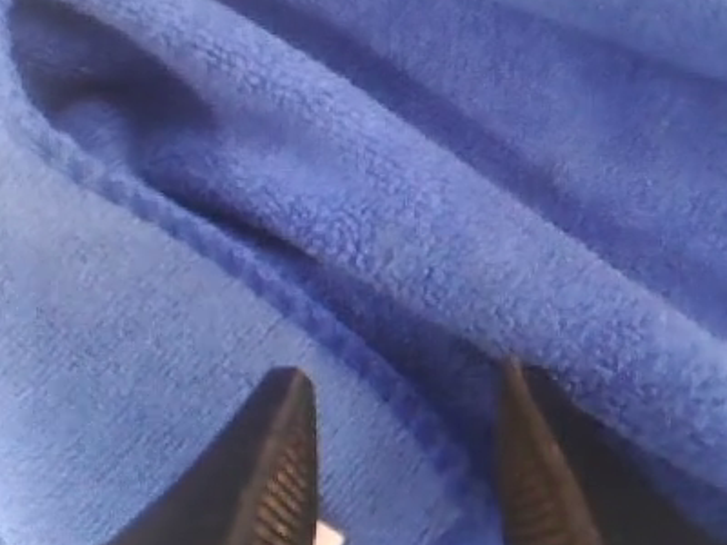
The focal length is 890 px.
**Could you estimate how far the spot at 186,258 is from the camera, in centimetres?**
12.8 centimetres

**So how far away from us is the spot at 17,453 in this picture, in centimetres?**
13.0 centimetres

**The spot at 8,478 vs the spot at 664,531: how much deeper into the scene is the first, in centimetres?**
5.1 centimetres

